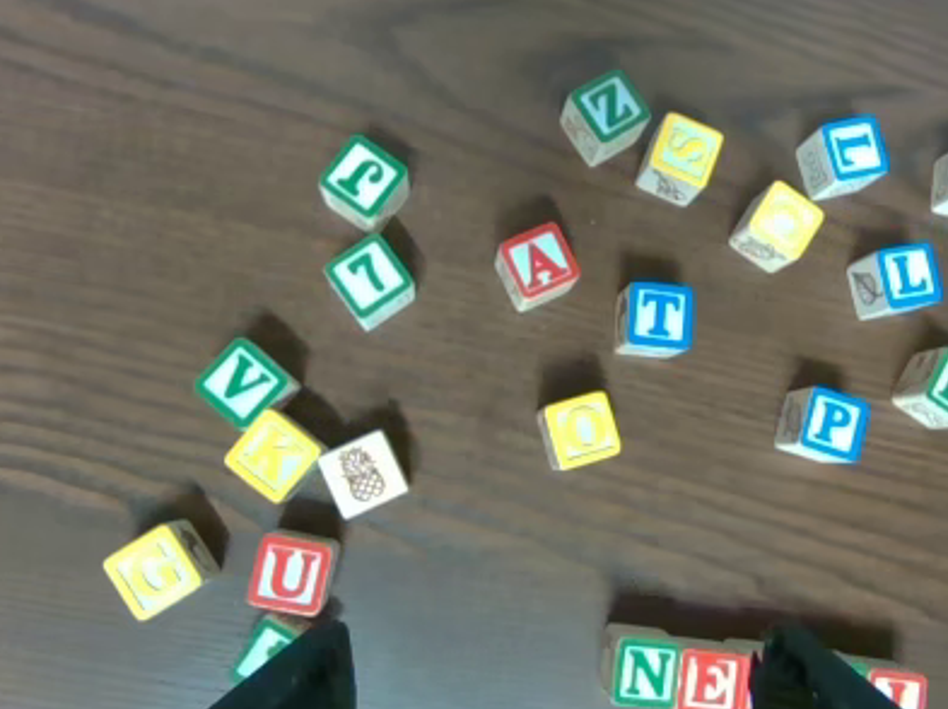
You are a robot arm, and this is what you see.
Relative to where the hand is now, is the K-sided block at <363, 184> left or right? left
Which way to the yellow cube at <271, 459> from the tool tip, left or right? left
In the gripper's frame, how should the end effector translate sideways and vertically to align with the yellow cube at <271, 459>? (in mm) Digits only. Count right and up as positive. -118, -103
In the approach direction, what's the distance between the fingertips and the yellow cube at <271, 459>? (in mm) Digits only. 217
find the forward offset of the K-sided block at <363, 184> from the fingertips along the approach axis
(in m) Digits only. 0.29
